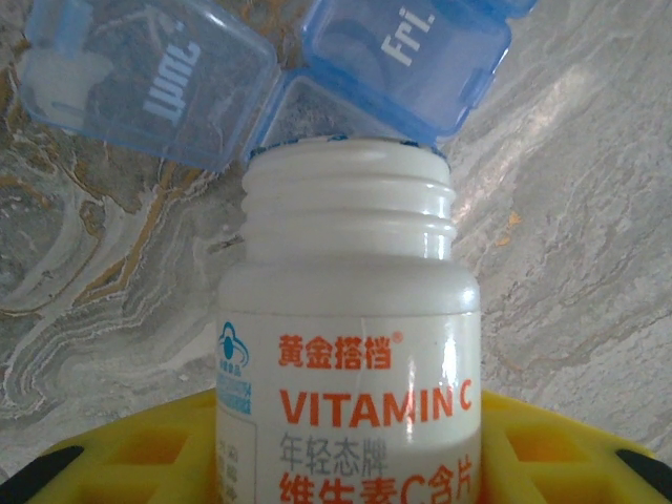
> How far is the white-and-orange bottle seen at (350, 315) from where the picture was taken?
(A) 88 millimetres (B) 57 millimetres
(B)
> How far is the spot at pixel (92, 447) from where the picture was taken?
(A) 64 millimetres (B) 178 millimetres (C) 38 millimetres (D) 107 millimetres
(A)
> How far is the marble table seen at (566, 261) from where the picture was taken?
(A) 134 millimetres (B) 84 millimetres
(A)
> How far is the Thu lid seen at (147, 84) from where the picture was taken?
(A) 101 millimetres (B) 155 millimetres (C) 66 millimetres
(A)
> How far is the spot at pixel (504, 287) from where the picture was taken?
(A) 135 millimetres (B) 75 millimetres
(A)
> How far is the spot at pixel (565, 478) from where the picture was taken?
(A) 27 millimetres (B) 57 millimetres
(B)
